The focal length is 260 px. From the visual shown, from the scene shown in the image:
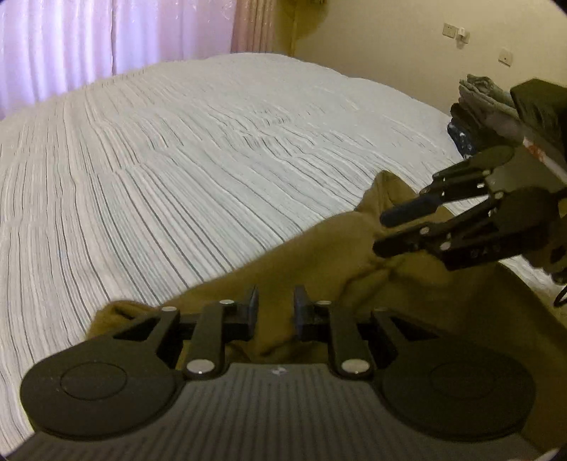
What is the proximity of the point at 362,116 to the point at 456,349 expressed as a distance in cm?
53.9

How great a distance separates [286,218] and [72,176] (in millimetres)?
294

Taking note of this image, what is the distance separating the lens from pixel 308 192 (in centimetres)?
28.8

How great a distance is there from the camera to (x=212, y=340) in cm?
7.3

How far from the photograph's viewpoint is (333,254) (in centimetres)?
21.2

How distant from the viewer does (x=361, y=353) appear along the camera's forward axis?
0.067 metres

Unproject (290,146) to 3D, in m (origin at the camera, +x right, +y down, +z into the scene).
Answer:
(0.008, -0.123, 0.356)

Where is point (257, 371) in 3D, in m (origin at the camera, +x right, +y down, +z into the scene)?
(-0.007, 0.035, 0.062)

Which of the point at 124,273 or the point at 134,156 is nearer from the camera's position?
the point at 124,273

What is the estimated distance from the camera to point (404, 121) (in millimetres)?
540

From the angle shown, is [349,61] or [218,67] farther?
[349,61]

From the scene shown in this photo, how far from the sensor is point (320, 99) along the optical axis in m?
0.547

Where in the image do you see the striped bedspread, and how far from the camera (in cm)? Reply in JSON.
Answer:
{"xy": [177, 159], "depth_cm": 30.6}

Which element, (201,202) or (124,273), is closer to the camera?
(124,273)

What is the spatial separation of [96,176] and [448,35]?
1.847 metres

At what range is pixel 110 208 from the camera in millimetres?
234

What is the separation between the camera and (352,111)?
0.519 m

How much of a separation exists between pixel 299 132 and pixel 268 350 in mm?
340
